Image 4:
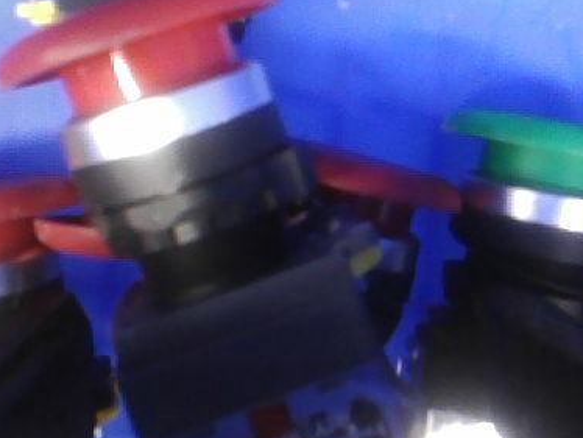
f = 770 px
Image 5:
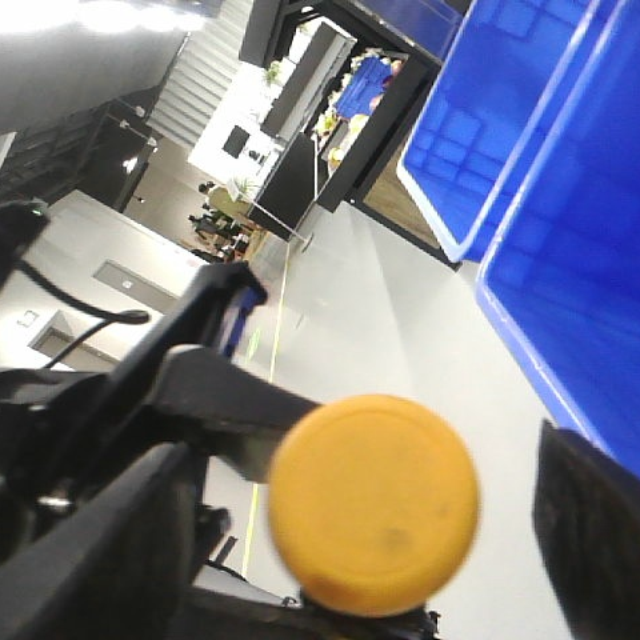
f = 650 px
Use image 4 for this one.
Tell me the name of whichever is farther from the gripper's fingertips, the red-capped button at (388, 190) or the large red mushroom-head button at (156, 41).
large red mushroom-head button
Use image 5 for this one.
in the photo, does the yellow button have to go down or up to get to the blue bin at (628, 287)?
up
